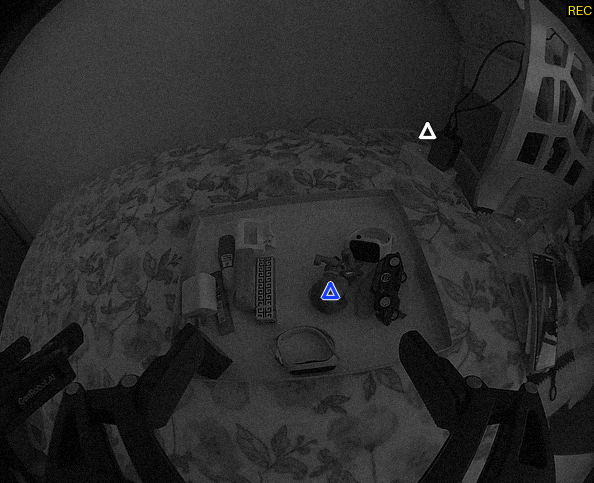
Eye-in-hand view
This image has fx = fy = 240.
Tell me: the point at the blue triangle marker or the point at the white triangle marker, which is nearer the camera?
The point at the blue triangle marker.
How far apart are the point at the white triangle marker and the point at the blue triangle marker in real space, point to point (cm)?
Approximately 55.8 centimetres.
